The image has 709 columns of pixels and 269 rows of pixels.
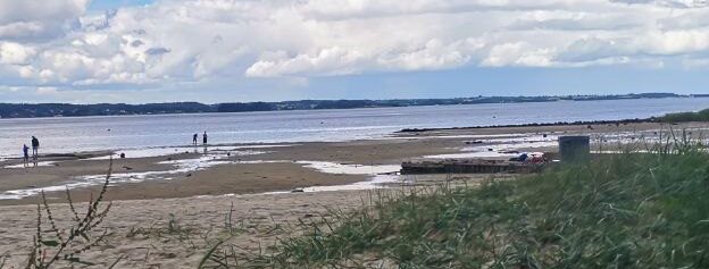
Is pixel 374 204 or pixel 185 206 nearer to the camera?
pixel 374 204

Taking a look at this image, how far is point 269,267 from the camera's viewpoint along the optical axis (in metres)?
7.02

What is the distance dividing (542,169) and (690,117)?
41968 mm

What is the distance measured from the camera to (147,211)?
1308cm

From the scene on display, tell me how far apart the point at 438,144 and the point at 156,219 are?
3371 cm

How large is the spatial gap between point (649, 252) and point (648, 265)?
0.70 feet

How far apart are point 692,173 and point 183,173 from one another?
23.6 meters

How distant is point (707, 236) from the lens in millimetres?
6262

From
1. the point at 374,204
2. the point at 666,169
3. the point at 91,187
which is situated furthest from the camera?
the point at 91,187

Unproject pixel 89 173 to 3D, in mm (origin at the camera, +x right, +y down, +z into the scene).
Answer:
(-8116, 1182, 31145)

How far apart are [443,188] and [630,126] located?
164ft

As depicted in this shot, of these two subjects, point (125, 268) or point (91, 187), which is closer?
point (125, 268)

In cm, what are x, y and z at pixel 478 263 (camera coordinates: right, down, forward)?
(77, 81, 658)

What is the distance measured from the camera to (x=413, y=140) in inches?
2003

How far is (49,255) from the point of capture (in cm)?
887

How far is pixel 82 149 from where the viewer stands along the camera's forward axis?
52080 millimetres

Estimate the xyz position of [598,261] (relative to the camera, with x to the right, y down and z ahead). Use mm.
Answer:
(1424, 751, 6263)

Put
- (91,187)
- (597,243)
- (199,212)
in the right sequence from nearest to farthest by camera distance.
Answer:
(597,243)
(199,212)
(91,187)

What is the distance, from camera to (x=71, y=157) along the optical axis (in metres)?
41.5

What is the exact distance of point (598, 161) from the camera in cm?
975

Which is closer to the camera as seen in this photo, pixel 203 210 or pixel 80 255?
pixel 80 255

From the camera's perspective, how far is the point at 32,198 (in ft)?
72.3

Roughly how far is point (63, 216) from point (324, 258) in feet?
22.8
